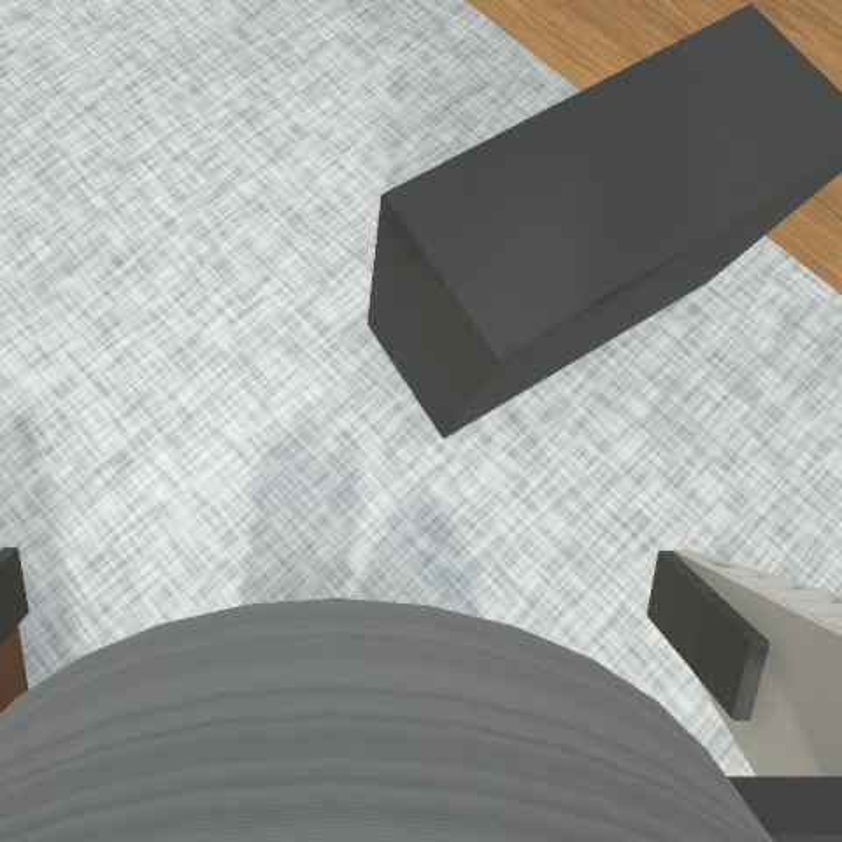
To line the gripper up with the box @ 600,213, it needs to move 2.7 in to the right.
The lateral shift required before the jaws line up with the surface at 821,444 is 7.2 in to the right.
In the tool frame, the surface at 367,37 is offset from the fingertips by 0.5 in to the right, 5.7 in up and 9.2 in forward.
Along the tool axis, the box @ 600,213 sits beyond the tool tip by 3.2 in.
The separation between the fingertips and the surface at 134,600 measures 5.4 in.
